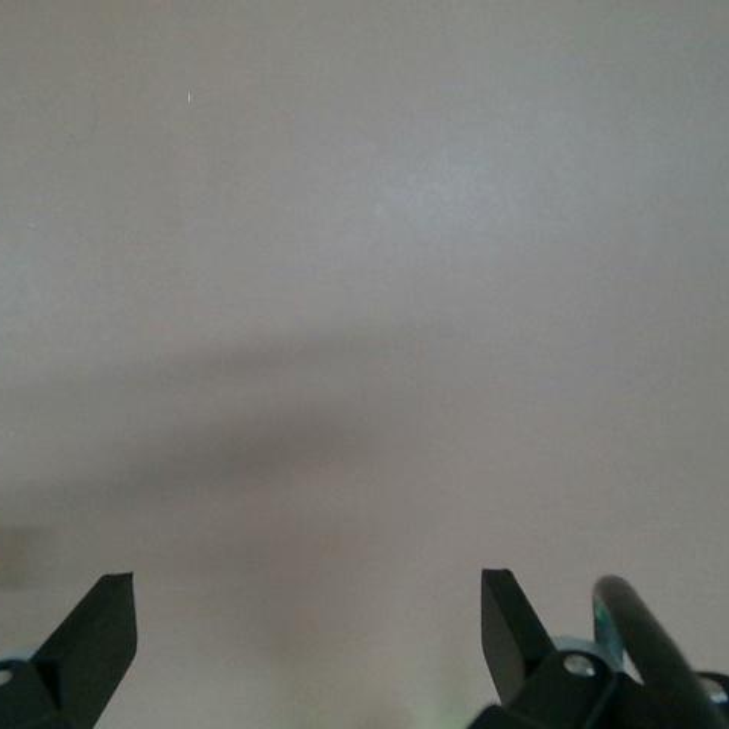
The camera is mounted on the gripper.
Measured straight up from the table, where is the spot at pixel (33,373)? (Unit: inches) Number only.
0.0
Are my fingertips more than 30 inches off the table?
nope
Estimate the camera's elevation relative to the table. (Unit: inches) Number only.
23.4
